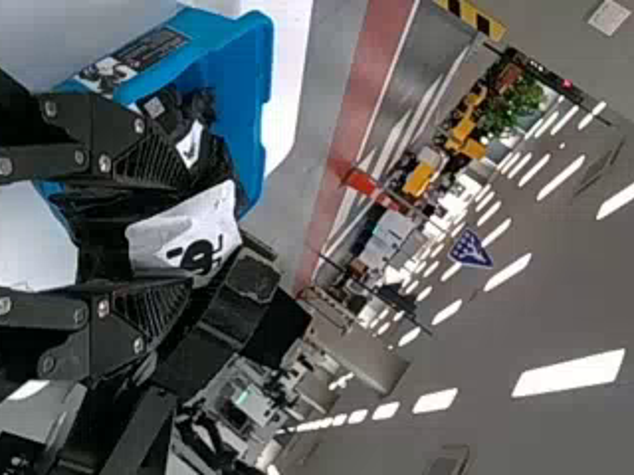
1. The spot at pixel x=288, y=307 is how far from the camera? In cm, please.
496.9
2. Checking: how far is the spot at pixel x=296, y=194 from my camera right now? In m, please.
4.016
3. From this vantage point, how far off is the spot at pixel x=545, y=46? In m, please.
2.088
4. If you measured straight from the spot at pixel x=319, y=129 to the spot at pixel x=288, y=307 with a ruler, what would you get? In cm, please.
230.2
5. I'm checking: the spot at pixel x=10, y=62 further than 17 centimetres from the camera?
Yes.
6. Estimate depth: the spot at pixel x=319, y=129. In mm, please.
3434
